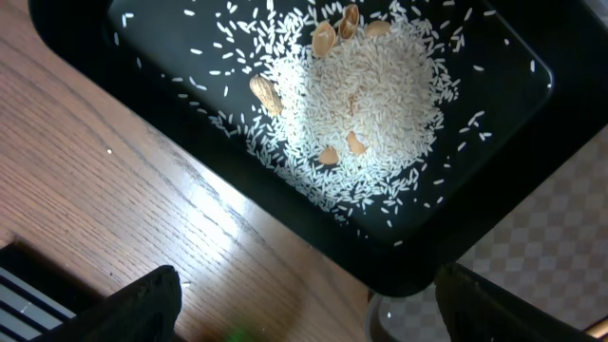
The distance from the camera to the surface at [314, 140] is 20.6 centimetres.
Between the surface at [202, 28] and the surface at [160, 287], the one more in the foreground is the surface at [160, 287].
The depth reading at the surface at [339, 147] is 20.7 centimetres.
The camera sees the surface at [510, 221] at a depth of 22.5 centimetres.
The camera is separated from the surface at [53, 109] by 20.6 centimetres.
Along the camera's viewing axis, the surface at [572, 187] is 21.7 centimetres out.
